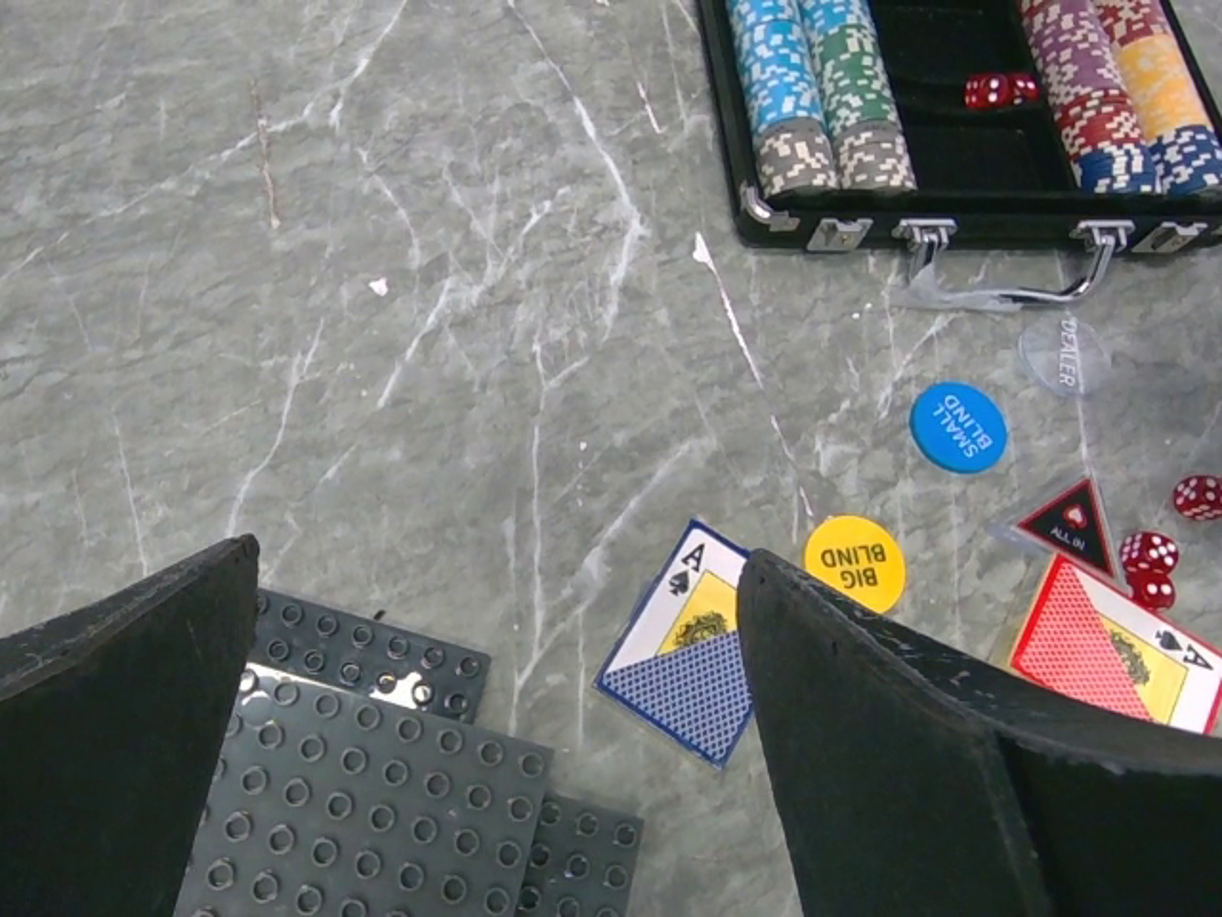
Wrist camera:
Please tell me the depth of the blue button at [957, 425] as seen from the camera. A rough figure will do.
428 millimeters

How broad is the blue button at [957, 425]? A rough figure will do.
52 millimeters

The yellow button at [854, 562] — depth? A rough figure will do.
396 millimeters

Camera distance of the blue card deck? A rough figure will do.
360 millimeters

